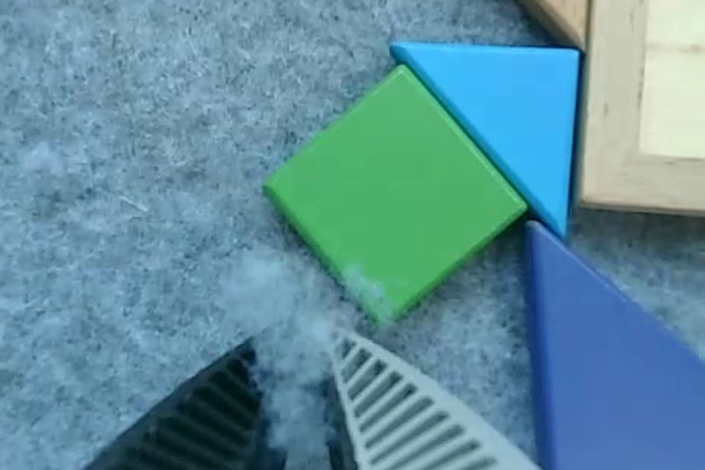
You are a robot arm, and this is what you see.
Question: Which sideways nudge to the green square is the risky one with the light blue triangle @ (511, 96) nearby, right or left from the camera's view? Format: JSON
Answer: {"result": "right"}

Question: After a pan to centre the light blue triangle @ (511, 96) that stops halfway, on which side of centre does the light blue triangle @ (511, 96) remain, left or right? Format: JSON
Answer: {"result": "right"}

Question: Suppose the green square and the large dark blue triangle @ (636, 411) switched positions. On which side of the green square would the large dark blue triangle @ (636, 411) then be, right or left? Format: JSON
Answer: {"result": "left"}

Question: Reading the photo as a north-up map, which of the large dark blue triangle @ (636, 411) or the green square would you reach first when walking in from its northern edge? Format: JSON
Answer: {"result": "the green square"}

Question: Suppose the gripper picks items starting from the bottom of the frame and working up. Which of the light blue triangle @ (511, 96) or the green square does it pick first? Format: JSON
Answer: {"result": "the green square"}

